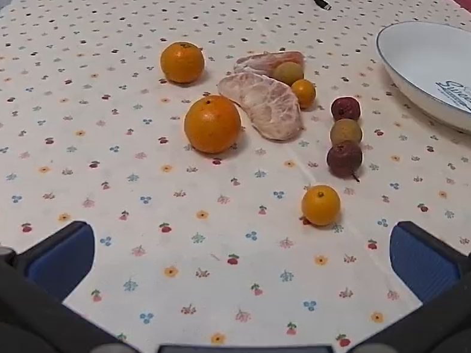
### Looking at this photo, is the small orange fruit near (184, 62) or the white plate farther from where the picture was taken? Tell me briefly.
I'd go with the white plate.

### Determine whether the large orange near (211, 125) is wider than 3 inches.
Nope

### What's the z-distance of the large orange near (211, 125) from the camera? Tell me briefly.
Approximately 12.3 inches.

### would the small orange fruit near (184, 62) be more than 3 inches across
Nope

